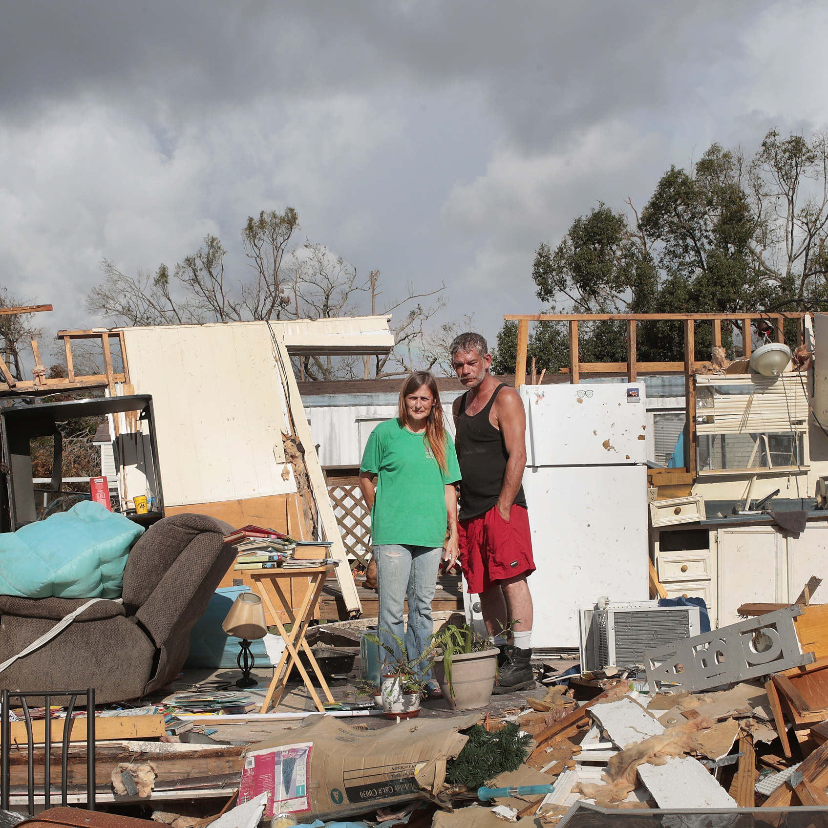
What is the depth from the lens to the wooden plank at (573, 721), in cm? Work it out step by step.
Edge pixels: (537, 743), (607, 695)
Real size parallel to the image plane ≈ 33.6 cm
Apparent size = √((607 - 537)² + (743 - 695)²) = 85 px
Focal length ≈ 750 px
Depth = focal length · real size / apparent size = 750 · 33.6 / 85 = 296.5 cm
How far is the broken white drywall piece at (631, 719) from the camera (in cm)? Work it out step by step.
Edge pixels: (589, 709), (664, 729)
Real size parallel to the image plane ≈ 29.3 cm
Apparent size = √((664 - 589)² + (729 - 709)²) = 78 px
Depth = focal length · real size / apparent size = 750 · 29.3 / 78 = 281.7 cm
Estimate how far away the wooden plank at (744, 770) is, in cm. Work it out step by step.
Edge pixels: (745, 733), (741, 806)
Real size parallel to the image plane ≈ 25.4 cm
Apparent size = √((745 - 741)² + (806 - 733)²) = 73 px
Depth = focal length · real size / apparent size = 750 · 25.4 / 73 = 261.0 cm
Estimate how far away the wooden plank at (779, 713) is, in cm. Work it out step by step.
Edge pixels: (769, 680), (788, 757)
Real size parallel to the image plane ≈ 30.1 cm
Apparent size = √((788 - 769)² + (757 - 680)²) = 79 px
Depth = focal length · real size / apparent size = 750 · 30.1 / 79 = 285.8 cm
